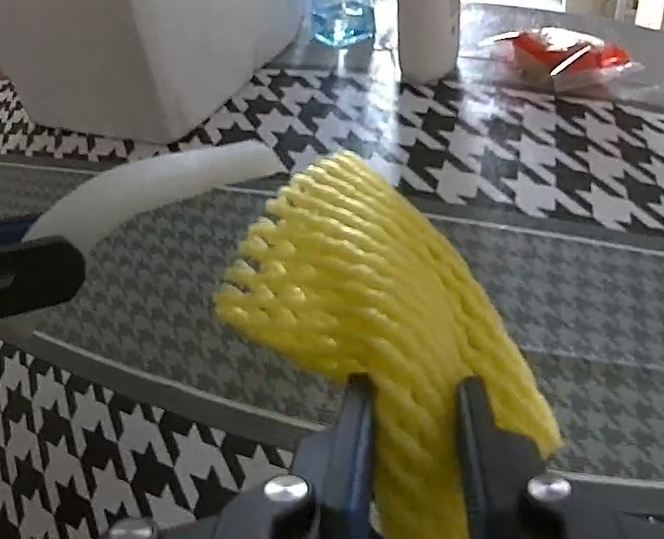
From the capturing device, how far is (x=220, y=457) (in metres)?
0.15

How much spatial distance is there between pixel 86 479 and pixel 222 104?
0.23 meters

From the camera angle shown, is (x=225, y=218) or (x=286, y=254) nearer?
(x=286, y=254)

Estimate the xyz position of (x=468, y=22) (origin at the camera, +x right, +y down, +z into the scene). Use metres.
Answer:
(0.101, -0.195, 0.362)

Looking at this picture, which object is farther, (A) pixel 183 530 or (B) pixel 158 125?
(B) pixel 158 125

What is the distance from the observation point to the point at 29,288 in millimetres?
118

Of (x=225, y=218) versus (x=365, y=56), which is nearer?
(x=225, y=218)

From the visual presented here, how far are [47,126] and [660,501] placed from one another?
0.41 m

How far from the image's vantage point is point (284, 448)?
6.01 inches

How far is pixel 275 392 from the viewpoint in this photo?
16.7cm

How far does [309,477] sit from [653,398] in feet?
0.41

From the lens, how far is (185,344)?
0.18m

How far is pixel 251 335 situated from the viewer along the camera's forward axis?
0.449 ft

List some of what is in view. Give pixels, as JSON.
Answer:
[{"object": "yellow foam net sleeve", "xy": [379, 292]}]

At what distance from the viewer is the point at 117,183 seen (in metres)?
0.14

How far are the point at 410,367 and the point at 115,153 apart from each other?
24.8cm

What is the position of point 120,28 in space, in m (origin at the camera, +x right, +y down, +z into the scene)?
(-0.112, -0.120, 0.227)

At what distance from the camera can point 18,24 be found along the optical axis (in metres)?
0.26
